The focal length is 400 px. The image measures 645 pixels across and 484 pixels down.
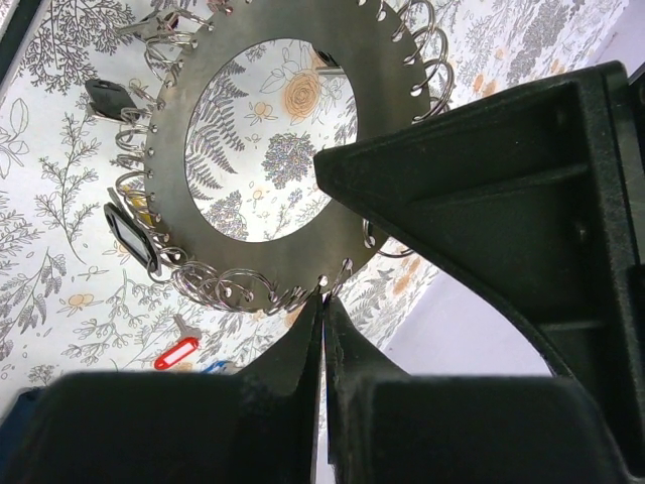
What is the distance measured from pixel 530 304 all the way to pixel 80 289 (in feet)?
1.047

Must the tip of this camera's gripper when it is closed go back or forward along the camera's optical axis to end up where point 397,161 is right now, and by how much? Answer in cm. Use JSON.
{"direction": "back", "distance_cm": 2.6}

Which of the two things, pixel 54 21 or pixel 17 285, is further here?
pixel 17 285

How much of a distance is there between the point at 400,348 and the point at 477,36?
571 millimetres

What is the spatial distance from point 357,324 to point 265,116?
0.415 meters

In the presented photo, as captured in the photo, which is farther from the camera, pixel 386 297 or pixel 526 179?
pixel 386 297

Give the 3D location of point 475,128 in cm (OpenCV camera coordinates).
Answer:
(4.3, -3.4, 11.3)

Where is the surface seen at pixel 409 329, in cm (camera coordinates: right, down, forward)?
(17.0, 16.8, 80.4)

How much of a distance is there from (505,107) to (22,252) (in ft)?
0.996

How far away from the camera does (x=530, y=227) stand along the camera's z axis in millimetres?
109

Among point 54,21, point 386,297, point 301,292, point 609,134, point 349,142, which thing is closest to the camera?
point 609,134

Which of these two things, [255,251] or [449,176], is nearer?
[449,176]

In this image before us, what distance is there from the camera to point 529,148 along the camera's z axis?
108mm

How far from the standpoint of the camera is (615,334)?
94mm

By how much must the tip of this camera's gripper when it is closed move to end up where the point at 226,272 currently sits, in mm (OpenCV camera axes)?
(-42, -7, 20)

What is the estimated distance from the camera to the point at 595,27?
25.67 inches

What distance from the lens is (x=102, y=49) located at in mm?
234

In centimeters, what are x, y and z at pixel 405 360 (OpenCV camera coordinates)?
(16.0, 23.0, 79.5)

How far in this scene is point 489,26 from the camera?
1.527 ft

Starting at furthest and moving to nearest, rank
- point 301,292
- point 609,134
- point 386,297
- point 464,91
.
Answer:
1. point 386,297
2. point 464,91
3. point 301,292
4. point 609,134

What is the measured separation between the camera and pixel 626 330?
0.090 m

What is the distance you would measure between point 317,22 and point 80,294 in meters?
0.276

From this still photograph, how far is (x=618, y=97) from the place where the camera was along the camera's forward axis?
0.090 metres

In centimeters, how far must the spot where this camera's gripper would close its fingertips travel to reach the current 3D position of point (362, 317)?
51.7

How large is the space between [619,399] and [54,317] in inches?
13.89

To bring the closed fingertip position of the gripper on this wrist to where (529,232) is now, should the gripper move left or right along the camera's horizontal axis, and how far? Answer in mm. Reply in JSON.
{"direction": "right", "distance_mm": 57}

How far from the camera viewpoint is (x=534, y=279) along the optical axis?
108 mm
